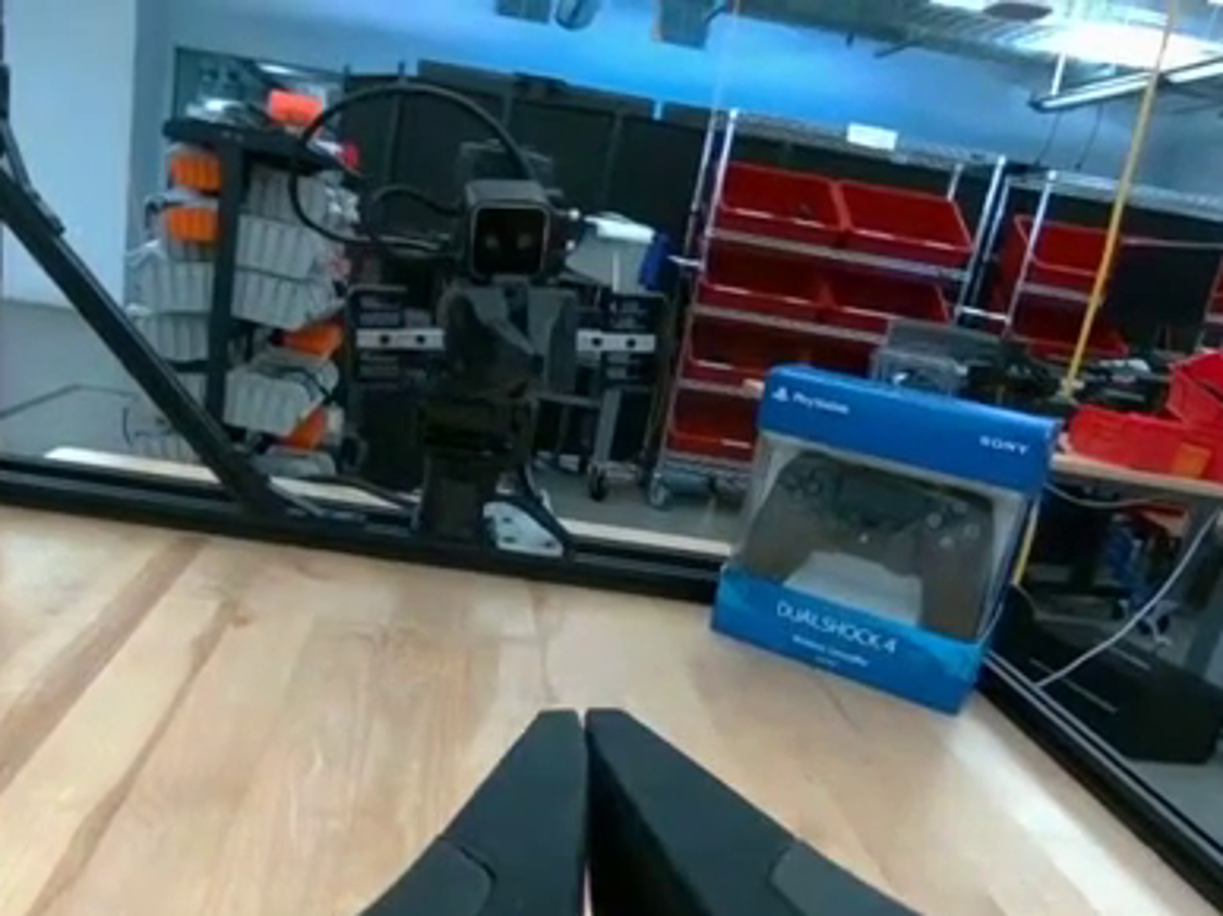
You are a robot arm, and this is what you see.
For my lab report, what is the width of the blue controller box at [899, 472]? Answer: 163mm
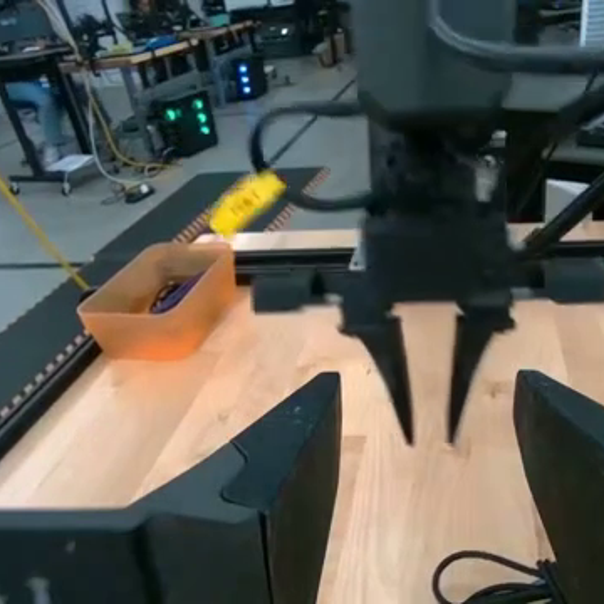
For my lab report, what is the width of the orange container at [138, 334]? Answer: 199mm
